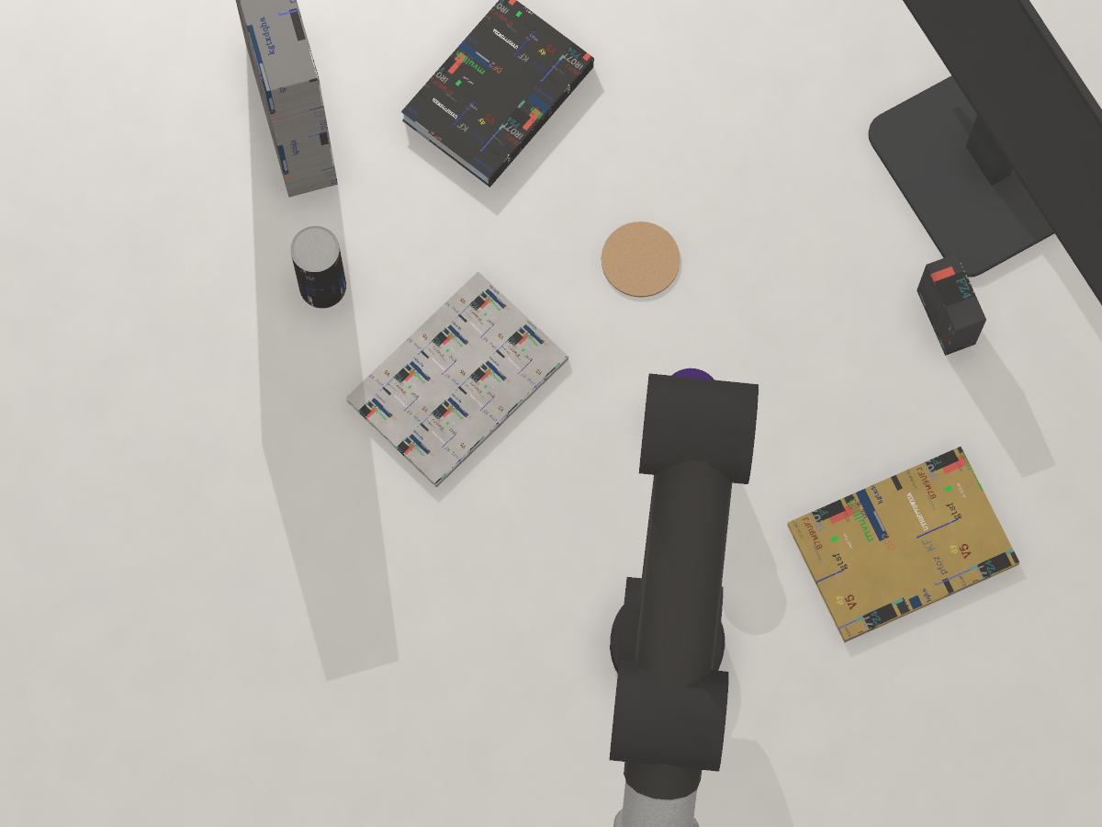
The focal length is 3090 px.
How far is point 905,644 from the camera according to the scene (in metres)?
3.372

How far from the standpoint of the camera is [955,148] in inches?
138.77

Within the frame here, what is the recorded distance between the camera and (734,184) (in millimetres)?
3522

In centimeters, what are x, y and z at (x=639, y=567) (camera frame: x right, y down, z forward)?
(9.7, 16.9, 339.6)

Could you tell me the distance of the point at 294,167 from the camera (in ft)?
11.268

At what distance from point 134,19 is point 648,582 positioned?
1100 millimetres

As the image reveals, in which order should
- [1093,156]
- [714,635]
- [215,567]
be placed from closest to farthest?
[714,635] → [1093,156] → [215,567]

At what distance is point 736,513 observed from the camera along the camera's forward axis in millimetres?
3413

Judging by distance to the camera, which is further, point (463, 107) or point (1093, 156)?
point (463, 107)

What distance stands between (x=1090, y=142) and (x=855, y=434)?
0.481m

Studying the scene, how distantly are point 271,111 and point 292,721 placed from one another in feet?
2.157

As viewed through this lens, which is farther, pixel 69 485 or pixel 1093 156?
pixel 69 485

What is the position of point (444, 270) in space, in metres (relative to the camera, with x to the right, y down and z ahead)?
(-0.120, -0.161, 3.492)

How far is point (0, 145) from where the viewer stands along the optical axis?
3.532 m

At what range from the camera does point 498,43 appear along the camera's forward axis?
3540mm

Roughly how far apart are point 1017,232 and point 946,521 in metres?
0.349

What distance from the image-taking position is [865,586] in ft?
11.090
